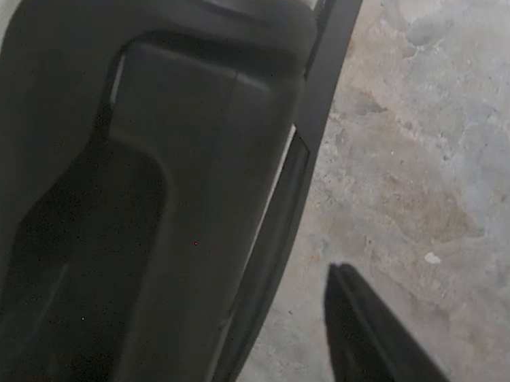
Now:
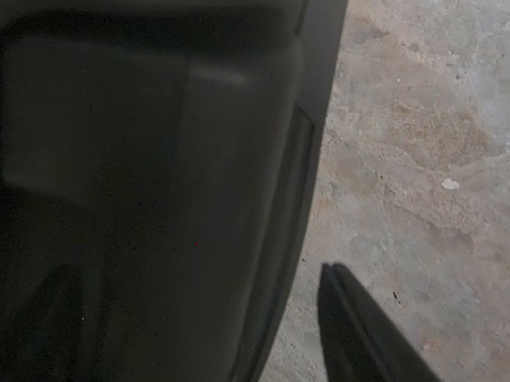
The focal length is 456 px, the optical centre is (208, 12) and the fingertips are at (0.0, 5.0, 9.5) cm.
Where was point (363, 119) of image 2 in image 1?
[358, 184]
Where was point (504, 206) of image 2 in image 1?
[481, 288]
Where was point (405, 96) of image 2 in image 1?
[397, 168]
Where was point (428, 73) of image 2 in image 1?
[419, 151]
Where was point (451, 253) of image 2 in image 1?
[429, 327]
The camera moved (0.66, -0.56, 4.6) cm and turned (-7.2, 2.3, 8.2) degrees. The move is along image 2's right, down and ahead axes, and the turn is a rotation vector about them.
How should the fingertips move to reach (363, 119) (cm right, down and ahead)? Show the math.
Match in image 1: (358, 184)
Lens distortion: small, but non-square pixels can throw off triangulation
Depth ≈ 26.6 cm
Right of the camera ≈ 9.0 cm
Down from the camera ≈ 5.9 cm
From the fingertips = (right, down, depth) - fingertips = (9.0, 5.9, 26.6) - (0.0, 5.0, 9.5) = (9.0, 0.9, 17.1) cm
Would the fingertips close on that exact spot? no
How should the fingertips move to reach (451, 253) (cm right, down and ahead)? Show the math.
Match in image 1: (429, 327)
Lens distortion: small, but non-square pixels can throw off triangulation
Depth ≈ 27.8 cm
Right of the camera ≈ 14.8 cm
Down from the camera ≈ 13.7 cm
From the fingertips = (right, down, depth) - fingertips = (14.8, 13.7, 27.8) - (0.0, 5.0, 9.5) = (14.8, 8.7, 18.3) cm
Would the fingertips close on that exact spot? no
